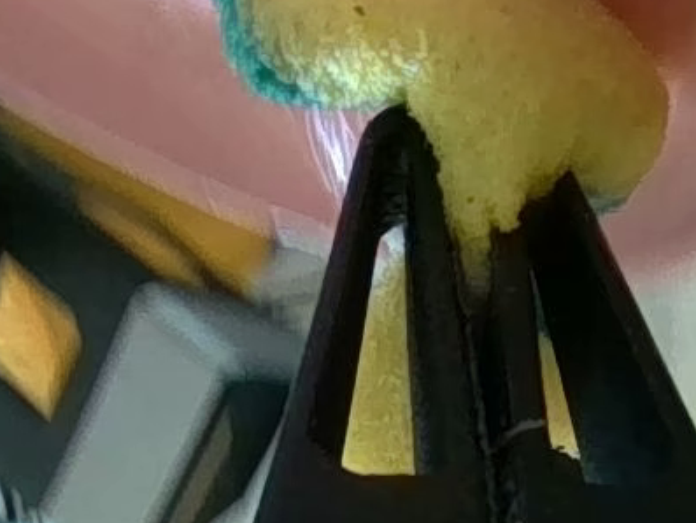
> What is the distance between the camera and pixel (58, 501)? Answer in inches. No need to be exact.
21
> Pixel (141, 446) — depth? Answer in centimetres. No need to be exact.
50
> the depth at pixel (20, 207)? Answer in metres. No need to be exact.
0.52
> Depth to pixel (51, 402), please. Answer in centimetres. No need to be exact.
53
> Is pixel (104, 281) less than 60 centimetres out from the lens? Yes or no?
Yes.
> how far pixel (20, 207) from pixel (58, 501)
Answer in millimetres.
138
